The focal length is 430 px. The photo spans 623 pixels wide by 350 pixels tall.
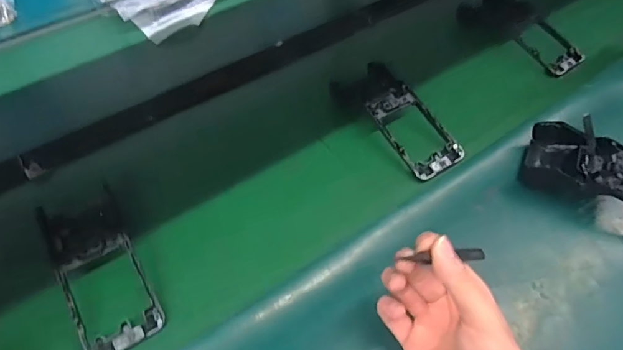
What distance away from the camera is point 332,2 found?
1.12 meters

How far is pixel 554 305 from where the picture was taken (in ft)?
1.40

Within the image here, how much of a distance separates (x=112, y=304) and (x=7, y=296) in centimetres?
8.9

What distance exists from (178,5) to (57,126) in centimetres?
33.8

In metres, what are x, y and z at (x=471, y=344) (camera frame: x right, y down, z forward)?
(0.103, 0.109, 0.303)

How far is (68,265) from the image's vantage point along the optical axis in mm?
409

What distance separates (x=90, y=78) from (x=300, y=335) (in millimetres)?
646

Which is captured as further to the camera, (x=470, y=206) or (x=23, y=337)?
(x=470, y=206)

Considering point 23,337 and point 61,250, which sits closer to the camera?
point 23,337

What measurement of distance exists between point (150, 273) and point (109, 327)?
58 millimetres

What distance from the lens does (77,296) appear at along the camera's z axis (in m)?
0.40

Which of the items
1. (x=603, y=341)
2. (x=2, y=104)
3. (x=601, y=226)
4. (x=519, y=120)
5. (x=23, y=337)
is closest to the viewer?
(x=23, y=337)

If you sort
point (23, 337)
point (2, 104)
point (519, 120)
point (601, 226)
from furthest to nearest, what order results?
1. point (2, 104)
2. point (519, 120)
3. point (601, 226)
4. point (23, 337)

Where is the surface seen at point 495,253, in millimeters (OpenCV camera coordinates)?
(177, 74, 445)

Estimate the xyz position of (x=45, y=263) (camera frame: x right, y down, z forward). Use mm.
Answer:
(-254, 83, 400)

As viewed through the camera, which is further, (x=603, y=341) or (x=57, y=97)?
(x=57, y=97)

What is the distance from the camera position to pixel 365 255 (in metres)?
0.44

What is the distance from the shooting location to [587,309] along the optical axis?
1.405 feet

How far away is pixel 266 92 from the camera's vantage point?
0.60 m

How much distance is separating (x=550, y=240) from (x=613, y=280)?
6.2 centimetres

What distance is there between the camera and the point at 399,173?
0.52 metres

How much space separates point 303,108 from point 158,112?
0.21 meters

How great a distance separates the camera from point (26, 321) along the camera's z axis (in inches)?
14.84
